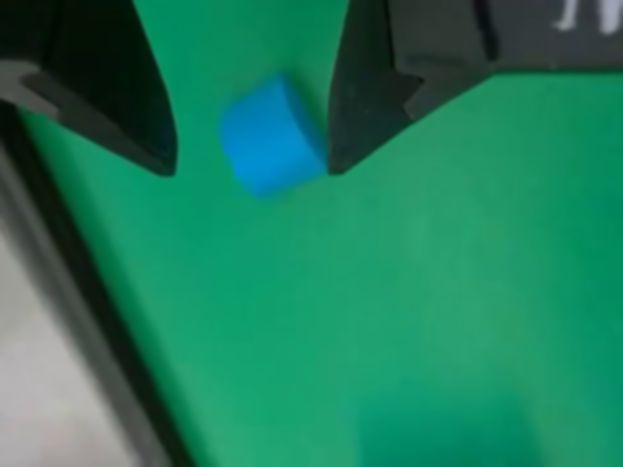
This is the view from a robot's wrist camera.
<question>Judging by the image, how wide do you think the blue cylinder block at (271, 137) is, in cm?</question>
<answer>approx. 3.5 centimetres</answer>
